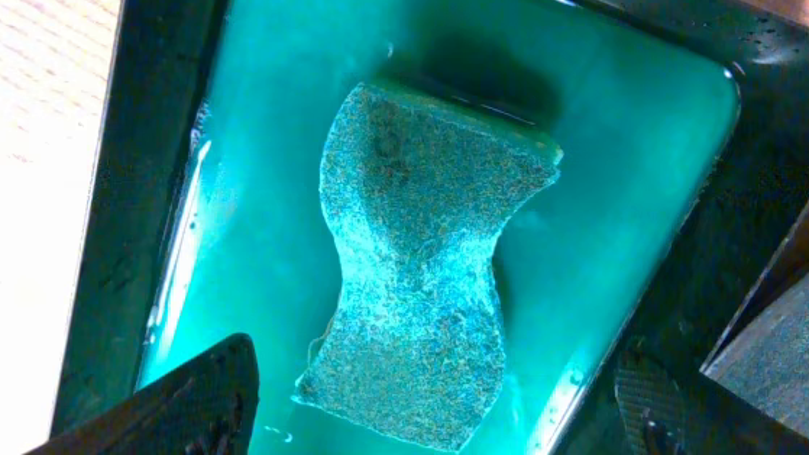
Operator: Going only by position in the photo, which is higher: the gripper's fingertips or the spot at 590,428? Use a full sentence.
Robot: In the photo, the gripper's fingertips appear higher than the spot at 590,428.
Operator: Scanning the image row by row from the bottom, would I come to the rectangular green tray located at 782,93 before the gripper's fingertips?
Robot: No.
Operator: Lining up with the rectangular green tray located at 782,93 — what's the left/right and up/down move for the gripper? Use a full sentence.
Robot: Centering the claw on the rectangular green tray located at 782,93 means moving it 10.2 centimetres right and 3.9 centimetres up.
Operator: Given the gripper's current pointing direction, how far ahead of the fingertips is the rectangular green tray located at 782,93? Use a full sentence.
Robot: In the gripper's forward direction, the gap from the tips to the rectangular green tray located at 782,93 measures 6.6 centimetres.
